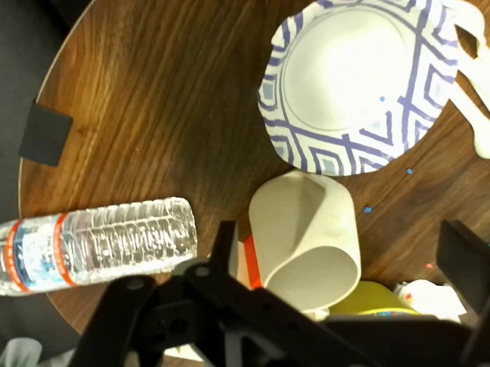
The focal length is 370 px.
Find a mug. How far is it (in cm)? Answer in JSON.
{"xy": [292, 229], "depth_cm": 28.3}
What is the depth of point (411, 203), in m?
0.408
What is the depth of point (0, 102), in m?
0.944
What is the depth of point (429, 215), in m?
0.426
